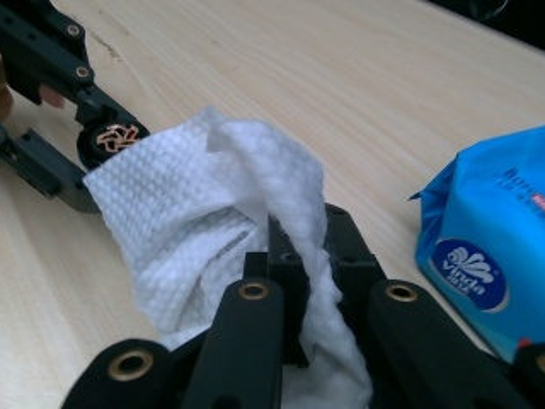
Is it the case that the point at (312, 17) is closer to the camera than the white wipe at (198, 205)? no
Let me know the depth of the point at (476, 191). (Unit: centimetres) The camera sees the point at (476, 191) at a depth of 15.3 cm.
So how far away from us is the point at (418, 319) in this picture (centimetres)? The point at (418, 319) appears at a camera distance of 6.3 cm.
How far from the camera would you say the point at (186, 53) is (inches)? The camera sees the point at (186, 53) at a depth of 12.3 in.
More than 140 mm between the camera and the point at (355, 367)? no
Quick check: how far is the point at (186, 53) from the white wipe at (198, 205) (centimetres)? The white wipe at (198, 205) lies at a distance from the point at (186, 53) of about 24.7 cm.
